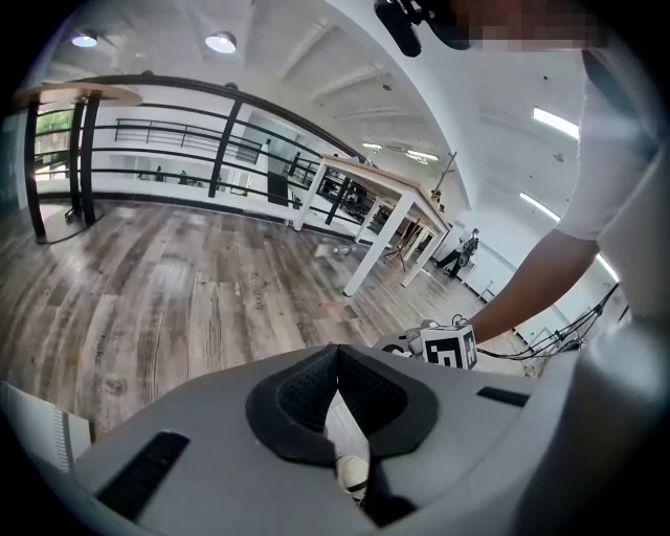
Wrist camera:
Checking: how far is the spot at 451,161 from my camera right now? Measure in feet. Tell me briefly.

Estimated at 5.1 ft.

What's the range from the camera to the spot at 440,285? Measure in feet. Tell me briefly.

8.5 ft or so.

At what distance from the camera does the spot at 333,222 appear? Measure in feet. Tell me briefly.

Looks like 6.9 ft.

